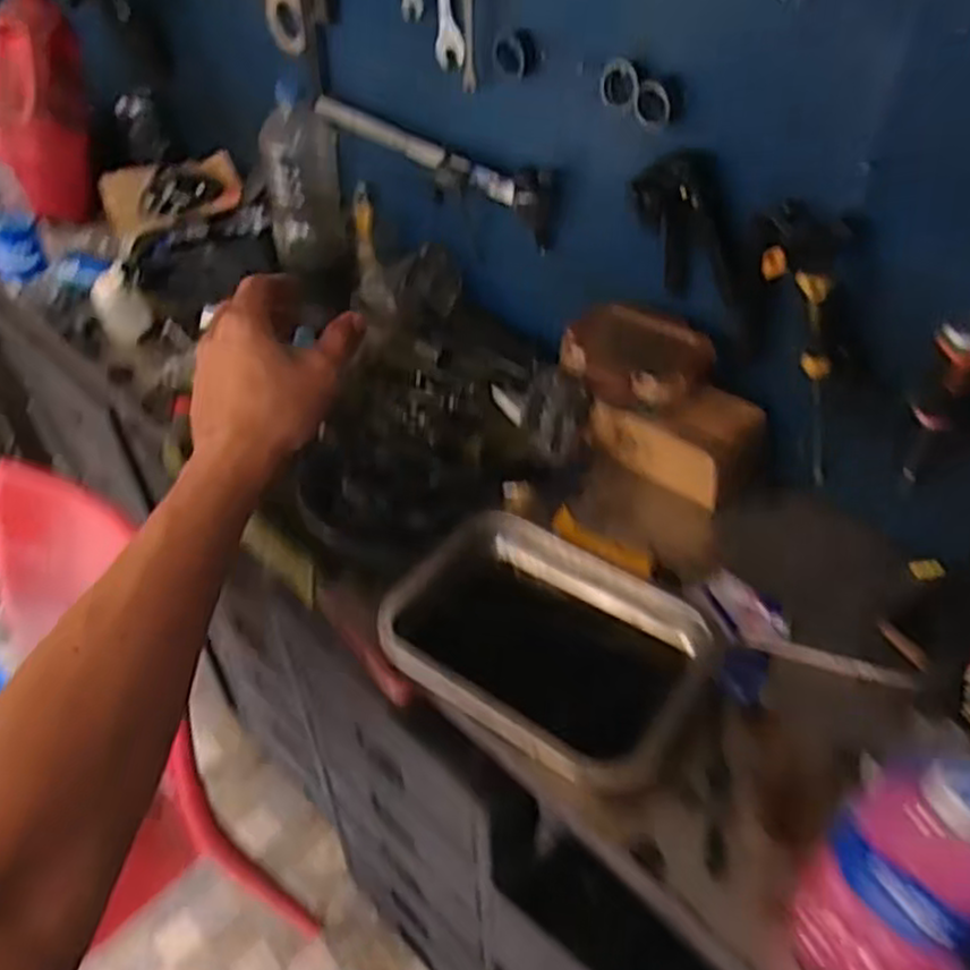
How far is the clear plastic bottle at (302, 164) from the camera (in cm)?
101.4
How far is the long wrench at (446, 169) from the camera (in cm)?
99.6
